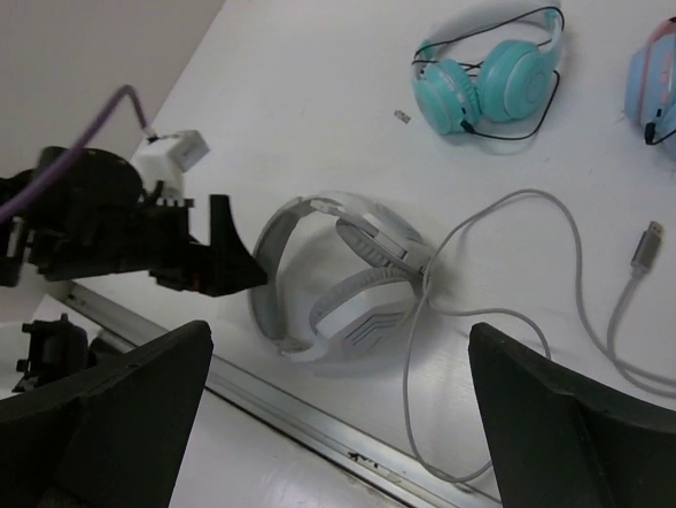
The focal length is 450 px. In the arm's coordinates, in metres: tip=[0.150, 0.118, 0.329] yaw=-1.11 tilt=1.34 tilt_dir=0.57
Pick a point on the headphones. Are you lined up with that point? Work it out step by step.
Headphones: at (364, 309)
Spot straight below the gripper: (505, 430)
Offset right in the picture: about -0.094 m
Offset up in the picture: about 0.099 m
Picture right, in the arm's axes = (cos(yaw), sin(yaw)) = (cos(-1.11), sin(-1.11)) = (0.445, -0.896)
Picture up, in the arm's axes = (-sin(yaw), cos(yaw)) = (0.896, 0.445)
Move = offset right * picture right + offset up * picture up = -0.094 * (0.445, -0.896) + 0.099 * (0.896, 0.445) = (0.047, 0.128) m
Target = tip + move = (0.150, 0.118) + (0.047, 0.128) = (0.197, 0.246) m
Length of the move = sqrt(0.047^2 + 0.128^2) = 0.136 m
Lined up (within 0.02 m)? 0.136 >= 0.02, so no
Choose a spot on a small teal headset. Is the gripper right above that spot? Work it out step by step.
Small teal headset: at (510, 89)
Spot straight below the gripper: (505, 430)
Offset right in the picture: about 0.062 m
Offset up in the picture: about 0.330 m
Picture right, in the arm's axes = (cos(yaw), sin(yaw)) = (cos(-1.11), sin(-1.11)) = (0.445, -0.896)
Picture up, in the arm's axes = (-sin(yaw), cos(yaw)) = (0.896, 0.445)
Move = offset right * picture right + offset up * picture up = 0.062 * (0.445, -0.896) + 0.330 * (0.896, 0.445) = (0.323, 0.091) m
Target = tip + move = (0.150, 0.118) + (0.323, 0.091) = (0.473, 0.209) m
Length of the move = sqrt(0.323^2 + 0.091^2) = 0.336 m
Lined up (within 0.02 m)? 0.336 >= 0.02, so no
